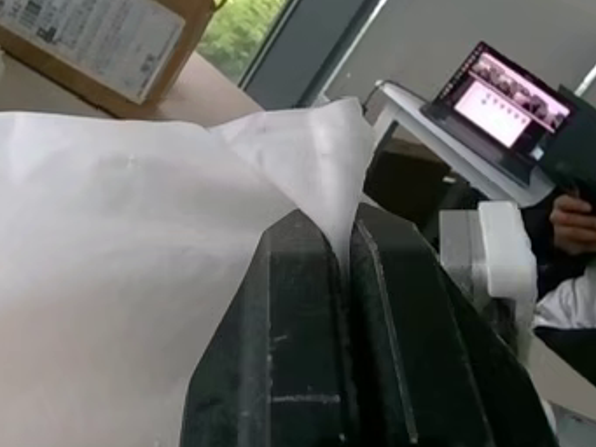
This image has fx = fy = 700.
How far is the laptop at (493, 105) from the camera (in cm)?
108.3
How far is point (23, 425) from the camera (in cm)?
8.0
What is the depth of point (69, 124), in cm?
12.1
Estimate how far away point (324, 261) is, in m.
0.076
